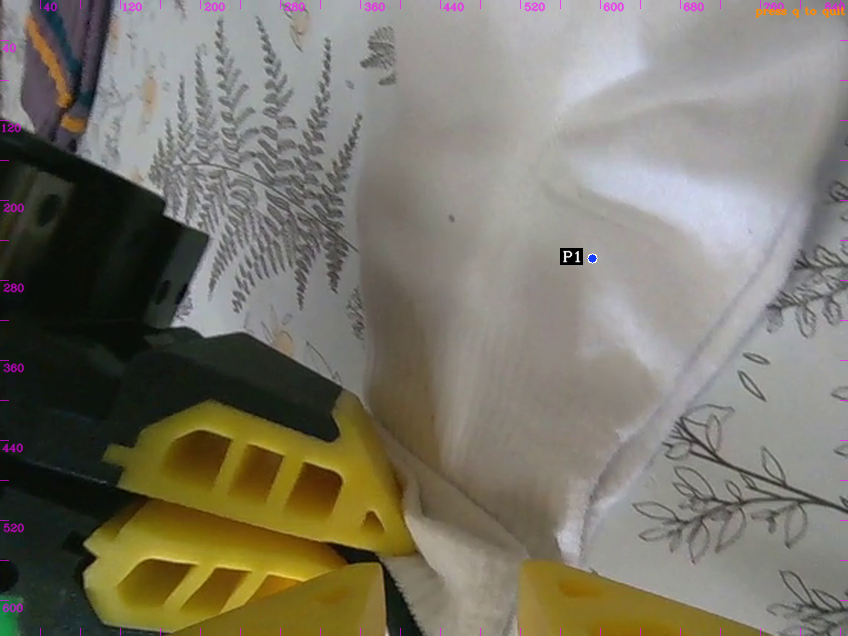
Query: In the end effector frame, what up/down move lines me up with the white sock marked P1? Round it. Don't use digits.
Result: up by four centimetres
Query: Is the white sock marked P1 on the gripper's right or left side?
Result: right
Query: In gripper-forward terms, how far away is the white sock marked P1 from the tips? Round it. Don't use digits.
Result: four centimetres
